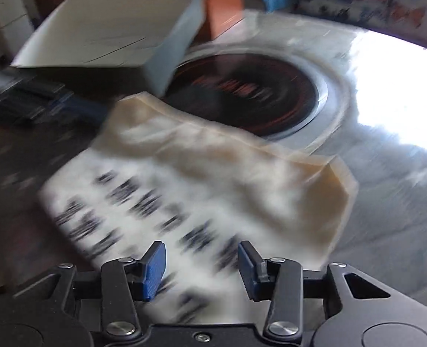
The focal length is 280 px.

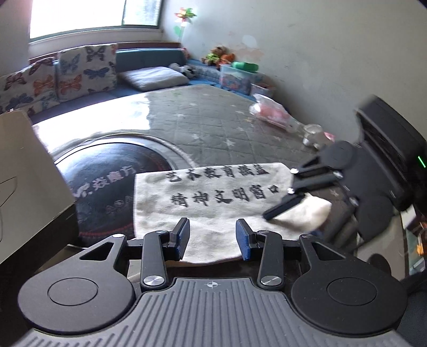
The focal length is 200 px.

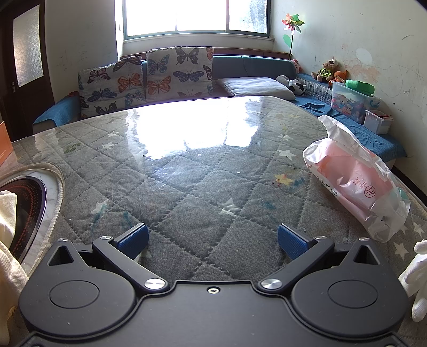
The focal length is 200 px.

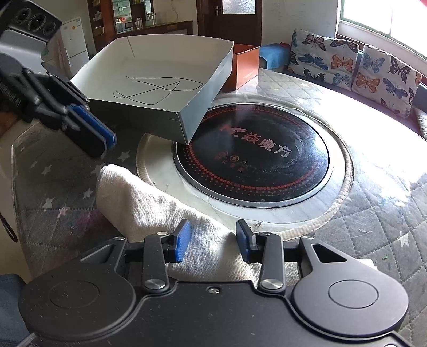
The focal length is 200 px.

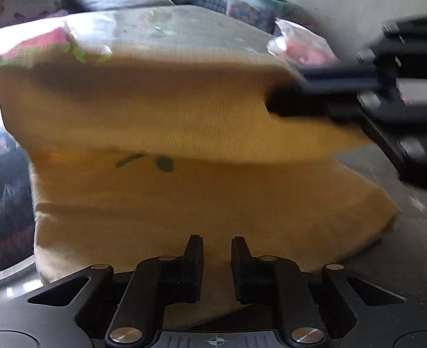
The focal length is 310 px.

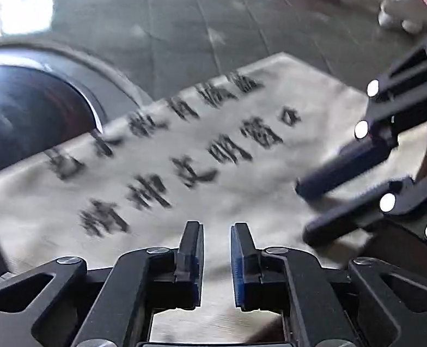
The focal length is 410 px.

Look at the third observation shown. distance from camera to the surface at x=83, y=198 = 183 mm
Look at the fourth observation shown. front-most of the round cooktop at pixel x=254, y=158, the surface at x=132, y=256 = the surface at x=132, y=256
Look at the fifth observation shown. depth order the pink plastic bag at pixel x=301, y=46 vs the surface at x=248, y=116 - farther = the pink plastic bag at pixel x=301, y=46
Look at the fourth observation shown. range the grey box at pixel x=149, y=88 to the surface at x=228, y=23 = 2228 mm
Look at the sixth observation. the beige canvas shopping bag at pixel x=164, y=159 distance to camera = 235 mm
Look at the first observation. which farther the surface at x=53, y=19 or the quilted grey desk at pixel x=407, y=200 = the surface at x=53, y=19
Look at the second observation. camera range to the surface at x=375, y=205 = 143 mm
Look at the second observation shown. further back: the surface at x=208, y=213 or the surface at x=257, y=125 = the surface at x=257, y=125
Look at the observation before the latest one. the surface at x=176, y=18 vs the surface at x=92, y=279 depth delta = 465 mm
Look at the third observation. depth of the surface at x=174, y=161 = 240 mm
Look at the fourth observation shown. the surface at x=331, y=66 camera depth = 1261 mm
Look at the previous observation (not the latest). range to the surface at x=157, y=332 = 64 mm
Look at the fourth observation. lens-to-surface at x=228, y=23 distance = 1822 mm
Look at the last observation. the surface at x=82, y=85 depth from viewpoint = 287 mm
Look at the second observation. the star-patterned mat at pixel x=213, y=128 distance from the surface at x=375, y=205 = 362 mm
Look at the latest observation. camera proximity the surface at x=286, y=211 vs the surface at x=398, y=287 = the surface at x=398, y=287
